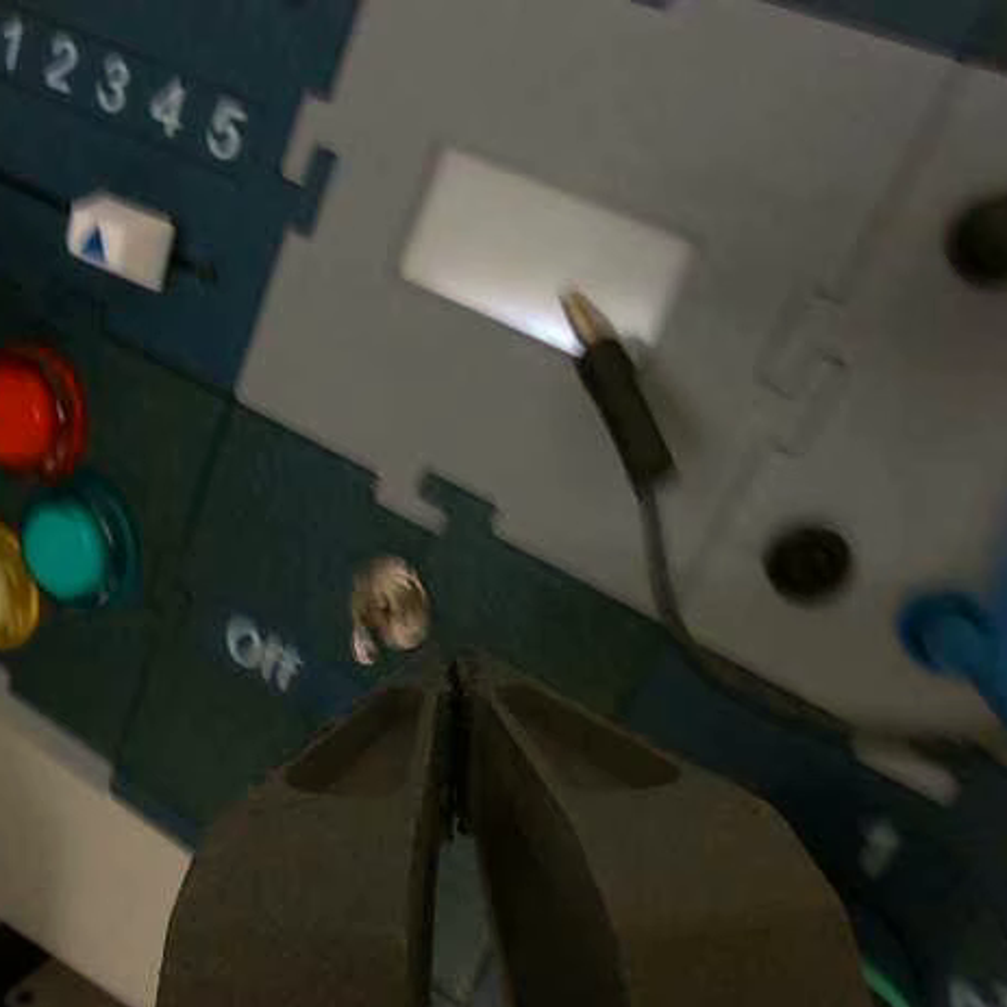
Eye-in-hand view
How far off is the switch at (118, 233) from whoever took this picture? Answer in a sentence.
The range from the camera to the switch at (118, 233) is 18.1 centimetres.
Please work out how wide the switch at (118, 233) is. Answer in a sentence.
The physical width of the switch at (118, 233) comes out to 1.4 centimetres.
